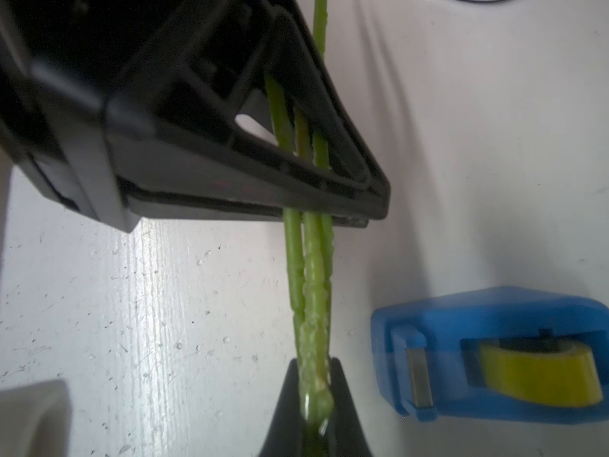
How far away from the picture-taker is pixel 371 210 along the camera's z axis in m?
0.09

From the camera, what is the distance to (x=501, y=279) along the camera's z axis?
6.80 inches

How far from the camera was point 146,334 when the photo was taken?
0.17 m

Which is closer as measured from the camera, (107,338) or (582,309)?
(582,309)

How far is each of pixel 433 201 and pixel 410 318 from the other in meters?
0.08

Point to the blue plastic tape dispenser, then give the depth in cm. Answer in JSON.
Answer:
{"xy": [505, 313], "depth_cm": 12.9}

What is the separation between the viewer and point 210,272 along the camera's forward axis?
17.4 centimetres

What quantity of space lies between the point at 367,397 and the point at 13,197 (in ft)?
0.88

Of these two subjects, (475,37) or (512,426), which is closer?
(512,426)

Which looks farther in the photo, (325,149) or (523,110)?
(523,110)

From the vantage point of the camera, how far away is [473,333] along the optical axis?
0.435 feet

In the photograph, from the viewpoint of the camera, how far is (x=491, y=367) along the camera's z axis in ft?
0.41

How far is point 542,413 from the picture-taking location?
0.12 m

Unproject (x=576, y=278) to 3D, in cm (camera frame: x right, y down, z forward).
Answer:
(19.2, 3.3, 17.3)

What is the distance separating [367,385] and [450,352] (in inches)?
2.21

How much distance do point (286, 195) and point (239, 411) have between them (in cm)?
14.9

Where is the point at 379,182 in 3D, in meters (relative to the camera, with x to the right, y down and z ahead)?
(0.028, -0.016, 0.093)

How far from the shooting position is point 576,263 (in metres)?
0.17
